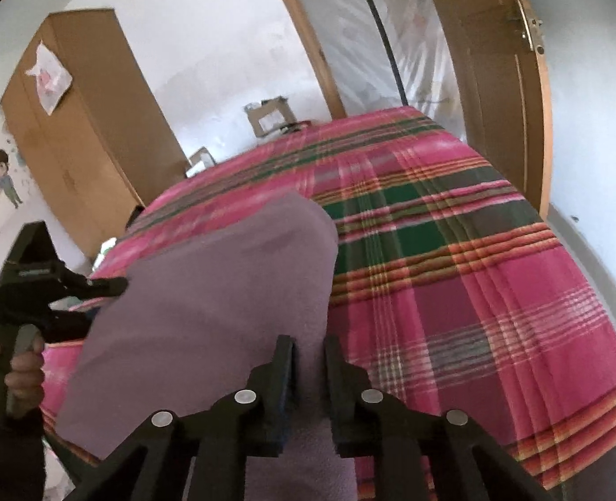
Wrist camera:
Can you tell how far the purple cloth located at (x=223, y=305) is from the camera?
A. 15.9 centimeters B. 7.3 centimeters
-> A
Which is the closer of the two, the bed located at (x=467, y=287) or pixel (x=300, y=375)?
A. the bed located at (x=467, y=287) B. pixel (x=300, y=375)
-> B
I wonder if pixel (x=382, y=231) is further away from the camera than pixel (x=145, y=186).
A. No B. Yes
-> A
